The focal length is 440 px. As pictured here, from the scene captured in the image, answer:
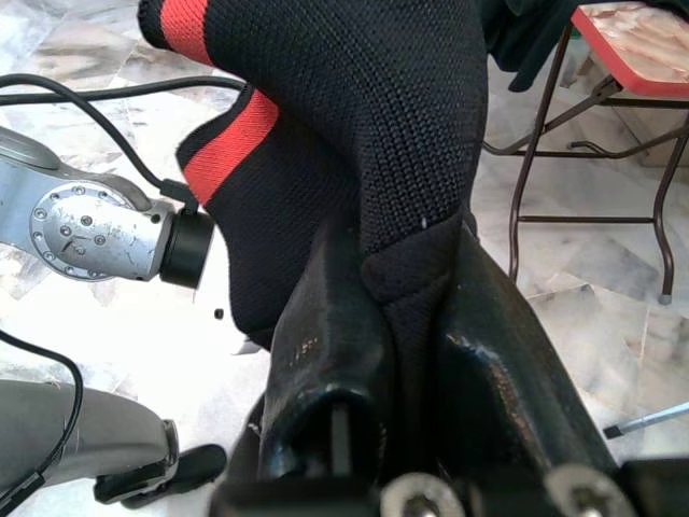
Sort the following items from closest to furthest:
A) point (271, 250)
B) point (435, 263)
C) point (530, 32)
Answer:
point (435, 263), point (271, 250), point (530, 32)

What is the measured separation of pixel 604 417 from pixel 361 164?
3.616 feet

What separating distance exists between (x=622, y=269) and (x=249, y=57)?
134.3 cm

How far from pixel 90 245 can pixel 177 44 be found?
207 mm

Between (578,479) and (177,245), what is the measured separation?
0.253m

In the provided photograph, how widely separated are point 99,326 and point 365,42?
3.555 feet

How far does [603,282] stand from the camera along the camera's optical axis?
114.2cm

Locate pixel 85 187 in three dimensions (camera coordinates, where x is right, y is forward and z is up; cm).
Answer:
(-14.9, 24.5, 3.8)

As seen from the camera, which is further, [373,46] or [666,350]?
[666,350]

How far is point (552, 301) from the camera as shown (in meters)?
1.088

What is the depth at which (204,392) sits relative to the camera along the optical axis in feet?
3.002

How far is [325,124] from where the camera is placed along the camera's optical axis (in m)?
0.072

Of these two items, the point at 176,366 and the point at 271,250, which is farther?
the point at 176,366

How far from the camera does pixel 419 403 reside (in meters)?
0.062

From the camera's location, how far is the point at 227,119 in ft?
0.408

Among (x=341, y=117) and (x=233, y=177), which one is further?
(x=233, y=177)

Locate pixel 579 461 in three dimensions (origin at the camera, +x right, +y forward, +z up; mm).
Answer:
(37, 68, -33)

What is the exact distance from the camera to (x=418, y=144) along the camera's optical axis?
0.200ft

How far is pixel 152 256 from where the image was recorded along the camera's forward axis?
26.1 cm

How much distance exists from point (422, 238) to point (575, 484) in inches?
1.62

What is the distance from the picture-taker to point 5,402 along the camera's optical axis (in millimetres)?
308

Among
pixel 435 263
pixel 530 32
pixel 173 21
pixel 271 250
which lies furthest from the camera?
pixel 530 32

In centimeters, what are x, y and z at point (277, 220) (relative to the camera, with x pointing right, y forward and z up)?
(-1.8, 11.5, 0.9)
